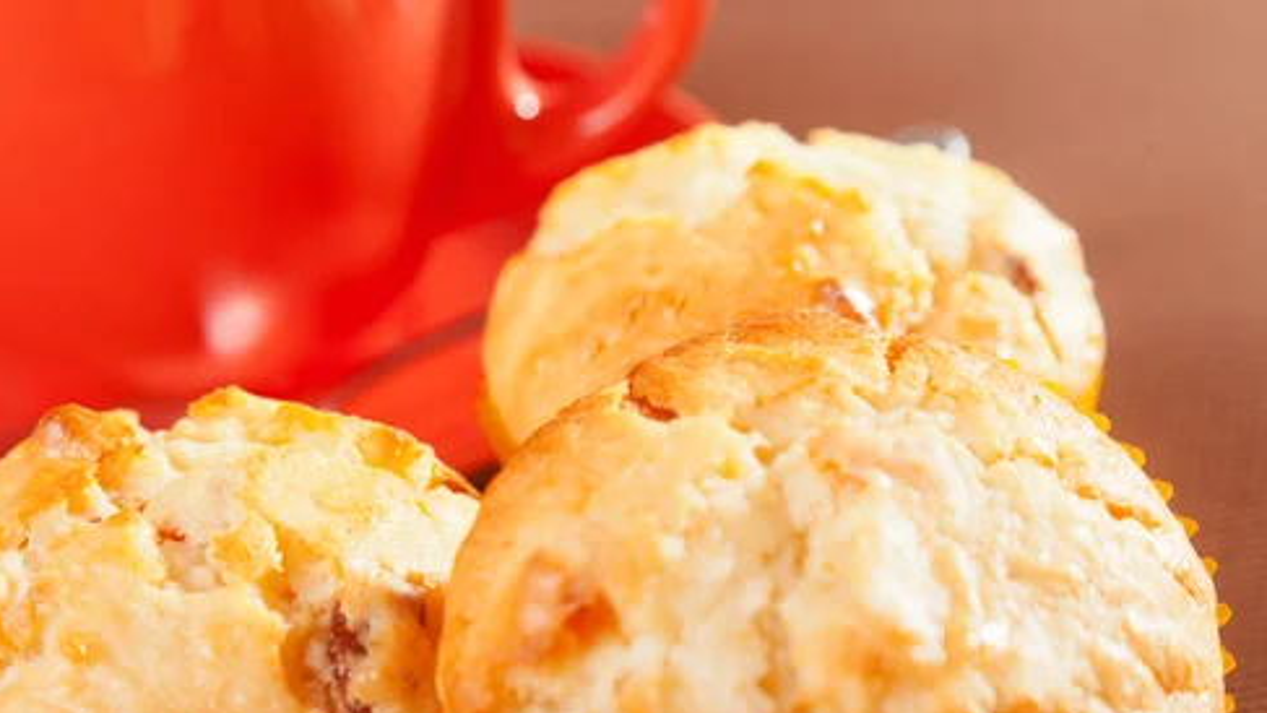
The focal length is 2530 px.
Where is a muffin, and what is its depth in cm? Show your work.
Position in the image: (779, 258)
Edge pixels: (498, 284), (1075, 243)
Span in pixels = √((1075 − 498)² + (284 − 243)²) = 578 px
True span ≈ 6.8 cm
Distance = focal length × true span / span in pixels = 2530 × 6.8 / 578 = 29.8 cm
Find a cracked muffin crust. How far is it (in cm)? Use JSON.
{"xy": [154, 636], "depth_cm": 25.6}
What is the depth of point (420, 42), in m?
0.332
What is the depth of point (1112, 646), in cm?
23.9
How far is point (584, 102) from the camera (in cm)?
36.6
